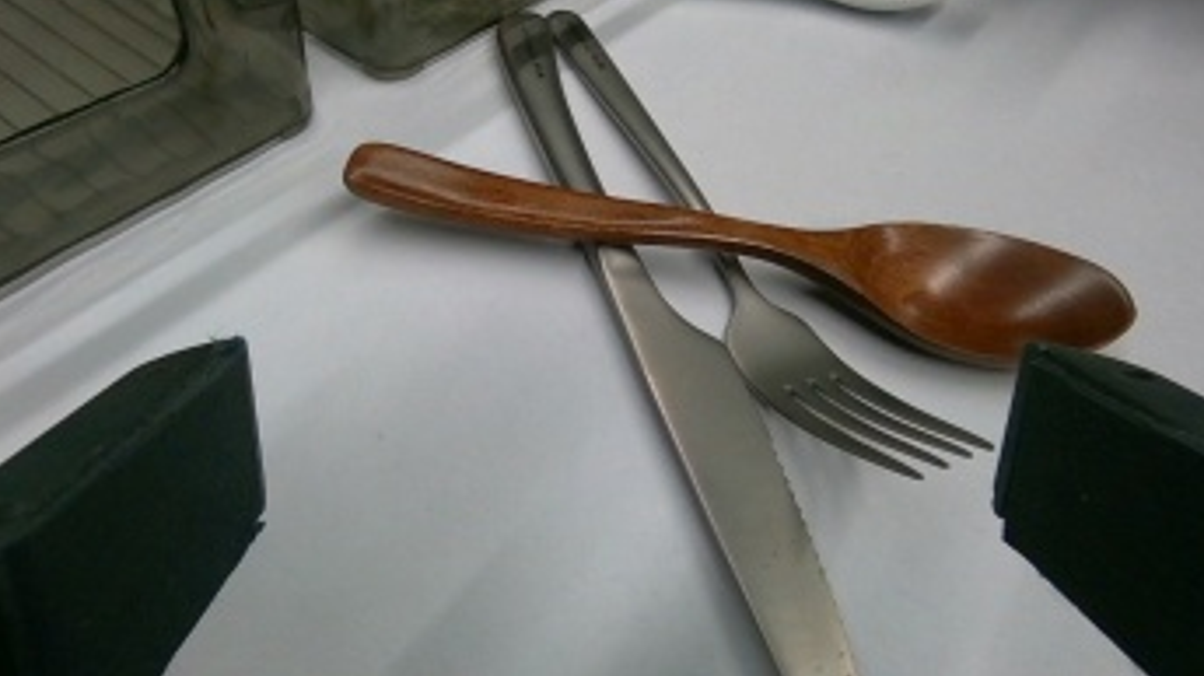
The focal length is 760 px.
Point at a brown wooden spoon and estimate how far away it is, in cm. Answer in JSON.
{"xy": [978, 292], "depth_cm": 17.5}
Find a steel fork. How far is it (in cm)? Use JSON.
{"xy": [803, 380], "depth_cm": 16.5}
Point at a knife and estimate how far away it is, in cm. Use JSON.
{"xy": [701, 394], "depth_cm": 16.0}
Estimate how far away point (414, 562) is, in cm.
13.7
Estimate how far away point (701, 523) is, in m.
0.15
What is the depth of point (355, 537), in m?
0.14
